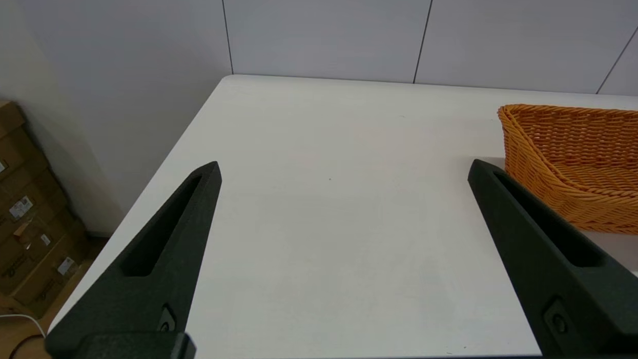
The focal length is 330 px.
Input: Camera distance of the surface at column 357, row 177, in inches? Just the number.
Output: 17.7
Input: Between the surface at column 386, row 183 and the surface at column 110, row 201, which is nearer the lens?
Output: surface at column 386, row 183
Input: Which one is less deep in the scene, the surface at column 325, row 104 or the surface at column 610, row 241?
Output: surface at column 610, row 241
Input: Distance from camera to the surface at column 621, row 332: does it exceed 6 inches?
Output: no
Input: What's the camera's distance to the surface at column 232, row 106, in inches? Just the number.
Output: 22.7
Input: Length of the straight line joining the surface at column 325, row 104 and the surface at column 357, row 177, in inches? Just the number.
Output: 8.2
